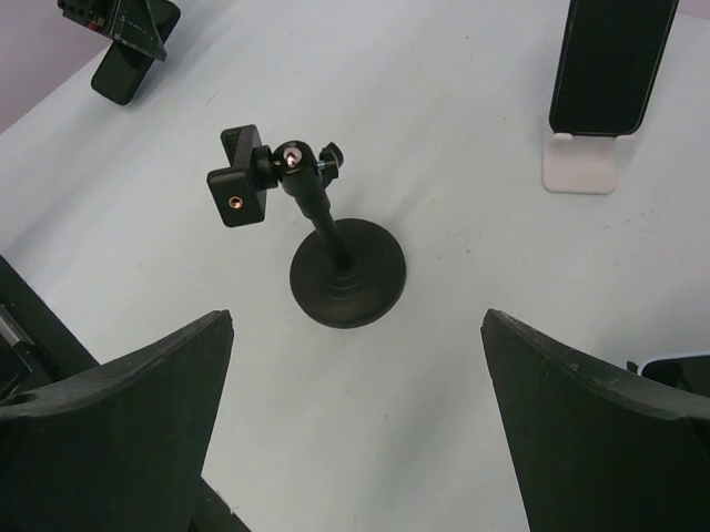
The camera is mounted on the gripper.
Left or right: where is the dark phone at (615, 38) relative to the jaws?
Answer:
It's right for the dark phone at (615, 38).
distance from camera to the dark phone at (615, 38)?
Answer:
Around 33.9 cm.
Compute the distance along the gripper's forward axis from the finger tips to the stand at (348, 268).
Answer:
Around 17.5 cm forward.
